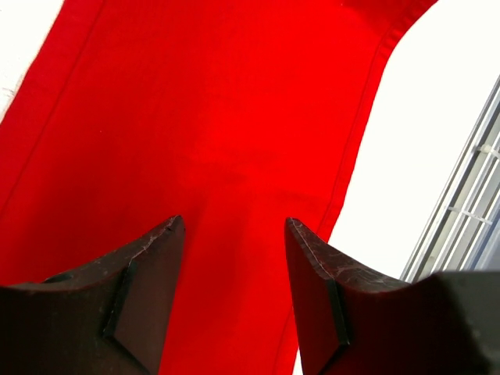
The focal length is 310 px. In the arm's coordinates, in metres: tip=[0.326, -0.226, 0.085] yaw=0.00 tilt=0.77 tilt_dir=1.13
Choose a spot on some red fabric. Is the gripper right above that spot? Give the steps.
Red fabric: pixel (216, 112)
Spot straight below the gripper: (202, 198)
Error right in the image ≈ 0.010 m
Error up in the image ≈ 0.055 m
Image right, in the arm's axes = (cos(yaw), sin(yaw)) = (cos(0.00), sin(0.00)) = (1.000, 0.000)
Image up, in the arm's axes = (-sin(yaw), cos(yaw)) = (0.000, 1.000)
Move = error right × image right + error up × image up = 0.010 × (1.000, 0.000) + 0.055 × (0.000, 1.000) = (0.010, 0.055) m
New position = tip + move = (0.326, -0.226) + (0.010, 0.055) = (0.336, -0.171) m
Length of the move = √(0.010² + 0.055²) = 0.056 m
Lined up (within 0.02 m)? 0.056 ≥ 0.02, so no
